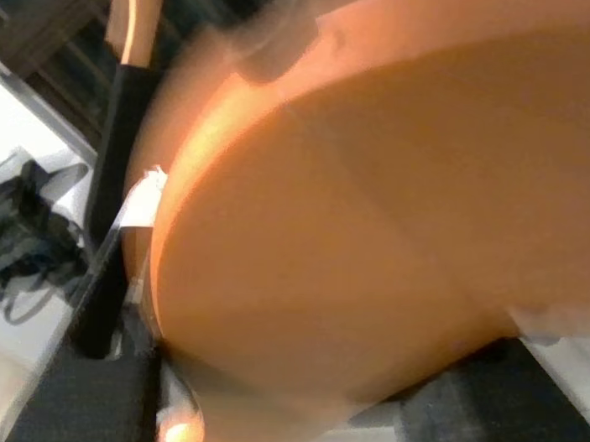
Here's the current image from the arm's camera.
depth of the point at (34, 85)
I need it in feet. Looks like 5.2 feet.
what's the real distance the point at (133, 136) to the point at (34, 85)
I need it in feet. That's roughly 4.6 feet.
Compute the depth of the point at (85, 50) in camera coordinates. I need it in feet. About 5.2 feet.
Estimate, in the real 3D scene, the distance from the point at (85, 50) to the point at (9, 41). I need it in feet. Straight line: 0.7 feet.
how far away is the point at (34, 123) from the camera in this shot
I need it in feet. Somewhere near 5.1 feet.
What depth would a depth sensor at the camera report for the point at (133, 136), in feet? Roughly 1.3 feet.
